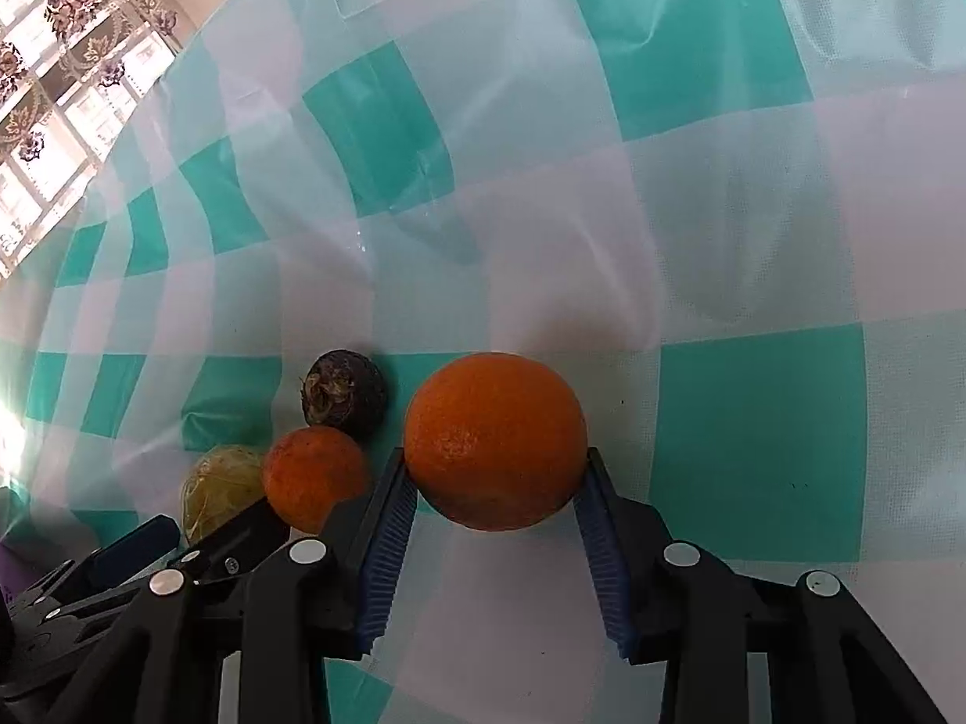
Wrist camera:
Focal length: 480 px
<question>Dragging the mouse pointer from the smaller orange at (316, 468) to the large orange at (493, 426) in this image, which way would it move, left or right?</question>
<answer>Right</answer>
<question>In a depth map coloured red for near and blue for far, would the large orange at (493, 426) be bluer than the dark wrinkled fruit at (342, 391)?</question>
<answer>No</answer>
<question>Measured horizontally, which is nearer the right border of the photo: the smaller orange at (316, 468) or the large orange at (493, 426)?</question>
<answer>The large orange</answer>
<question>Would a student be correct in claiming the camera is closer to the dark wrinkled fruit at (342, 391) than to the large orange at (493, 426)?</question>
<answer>No</answer>
